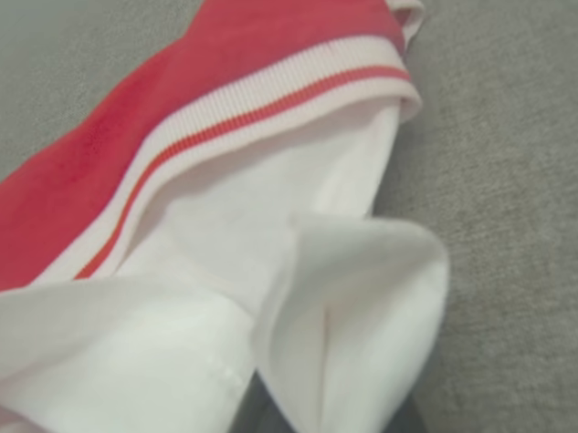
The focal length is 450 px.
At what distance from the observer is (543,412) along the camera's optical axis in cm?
6.5

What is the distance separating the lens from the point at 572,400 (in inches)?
2.51

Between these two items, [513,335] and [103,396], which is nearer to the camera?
[513,335]

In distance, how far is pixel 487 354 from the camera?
0.07m

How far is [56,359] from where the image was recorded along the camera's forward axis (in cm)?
9.8

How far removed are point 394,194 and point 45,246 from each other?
0.295 feet

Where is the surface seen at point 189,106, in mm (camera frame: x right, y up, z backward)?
(-20, 23, -98)

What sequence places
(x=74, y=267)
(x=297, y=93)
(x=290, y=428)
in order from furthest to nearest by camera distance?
(x=74, y=267) → (x=297, y=93) → (x=290, y=428)

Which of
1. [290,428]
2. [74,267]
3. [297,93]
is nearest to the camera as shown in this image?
[290,428]

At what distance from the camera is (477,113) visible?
9.8 centimetres

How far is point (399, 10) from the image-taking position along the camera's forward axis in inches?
4.54

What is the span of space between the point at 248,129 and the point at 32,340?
0.212 ft

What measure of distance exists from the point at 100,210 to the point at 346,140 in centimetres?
6.4

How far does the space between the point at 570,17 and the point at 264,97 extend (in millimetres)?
71

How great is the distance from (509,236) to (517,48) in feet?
0.15

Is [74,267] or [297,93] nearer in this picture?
[297,93]

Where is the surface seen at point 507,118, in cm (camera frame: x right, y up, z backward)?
(4.6, 2.1, -9.4)

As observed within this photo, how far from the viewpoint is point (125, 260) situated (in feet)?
0.35

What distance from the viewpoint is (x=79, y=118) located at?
19.3cm

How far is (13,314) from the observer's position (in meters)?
0.10

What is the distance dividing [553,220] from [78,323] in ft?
0.32

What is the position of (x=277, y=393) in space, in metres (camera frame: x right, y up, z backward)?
(-0.002, -0.027, -0.067)
